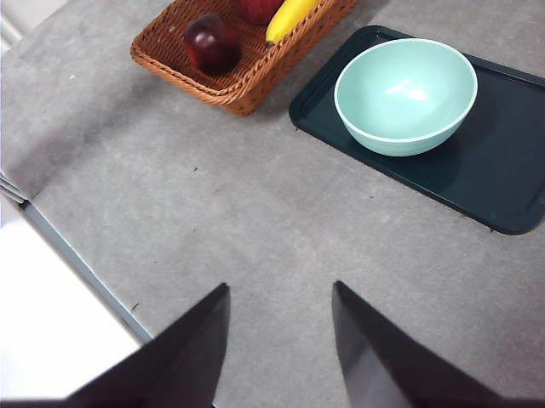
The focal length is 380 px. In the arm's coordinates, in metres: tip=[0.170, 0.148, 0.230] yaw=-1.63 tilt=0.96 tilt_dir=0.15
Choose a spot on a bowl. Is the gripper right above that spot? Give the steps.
Bowl: at (405, 93)
Going straight down, the gripper lands at: (356, 382)
Offset right in the picture ≈ 0.079 m
Offset up in the picture ≈ 0.265 m
Picture right, in the arm's axes = (cos(yaw), sin(yaw)) = (cos(-1.63), sin(-1.63)) = (-0.059, -0.998)
Picture up, in the arm's axes = (-sin(yaw), cos(yaw)) = (0.998, -0.059)
Move = offset right × picture right + offset up × picture up = 0.079 × (-0.059, -0.998) + 0.265 × (0.998, -0.059) = (0.260, -0.094) m
Target = tip + move = (0.170, 0.148) + (0.260, -0.094) = (0.430, 0.054) m
Length of the move = √(0.260² + (-0.094)²) = 0.276 m
Lined up (within 0.02 m)? 0.276 ≥ 0.02, so no
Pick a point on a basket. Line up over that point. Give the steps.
Basket: at (239, 91)
Going straight down, the gripper lands at: (356, 382)
Offset right in the picture ≈ -0.082 m
Offset up in the picture ≈ 0.262 m
Picture right, in the arm's axes = (cos(yaw), sin(yaw)) = (cos(-1.63), sin(-1.63)) = (-0.059, -0.998)
Picture up, in the arm's axes = (-sin(yaw), cos(yaw)) = (0.998, -0.059)
Move = offset right × picture right + offset up × picture up = -0.082 × (-0.059, -0.998) + 0.262 × (0.998, -0.059) = (0.266, 0.066) m
Target = tip + move = (0.170, 0.148) + (0.266, 0.066) = (0.436, 0.214) m
Length of the move = √(0.266² + 0.066²) = 0.274 m
Lined up before the move (within 0.02 m)? 0.274 ≥ 0.02, so no
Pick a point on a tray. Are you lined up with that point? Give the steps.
Tray: at (485, 172)
Going straight down, the gripper lands at: (356, 382)
Offset right in the picture ≈ 0.131 m
Offset up in the picture ≈ 0.166 m
Picture right, in the arm's axes = (cos(yaw), sin(yaw)) = (cos(-1.63), sin(-1.63)) = (-0.059, -0.998)
Picture up, in the arm's axes = (-sin(yaw), cos(yaw)) = (0.998, -0.059)
Move = offset right × picture right + offset up × picture up = 0.131 × (-0.059, -0.998) + 0.166 × (0.998, -0.059) = (0.158, -0.141) m
Target = tip + move = (0.170, 0.148) + (0.158, -0.141) = (0.328, 0.007) m
Length of the move = √(0.158² + (-0.141)²) = 0.212 m
Lined up (within 0.02 m)? 0.212 ≥ 0.02, so no
